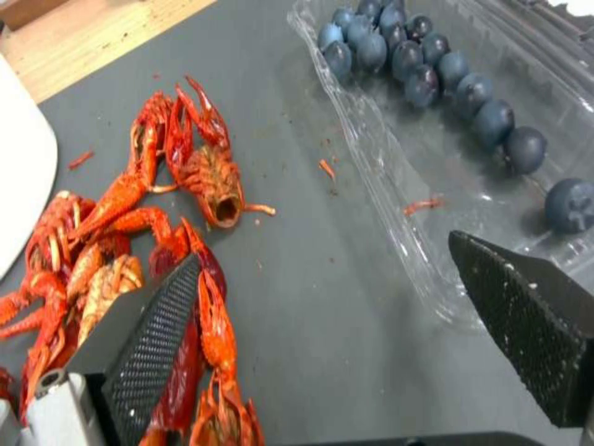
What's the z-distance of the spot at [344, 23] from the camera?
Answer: 21.8 centimetres
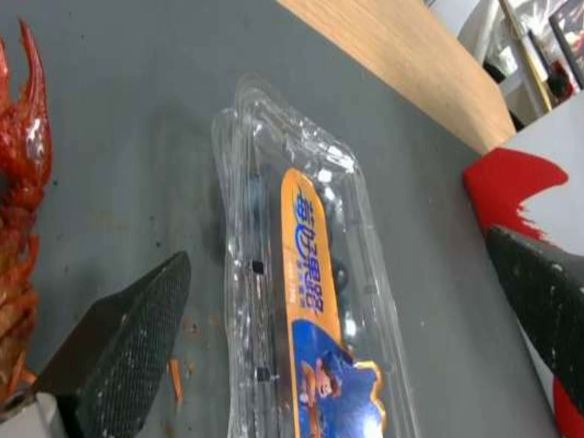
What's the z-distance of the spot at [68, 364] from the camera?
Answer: 7.9 centimetres
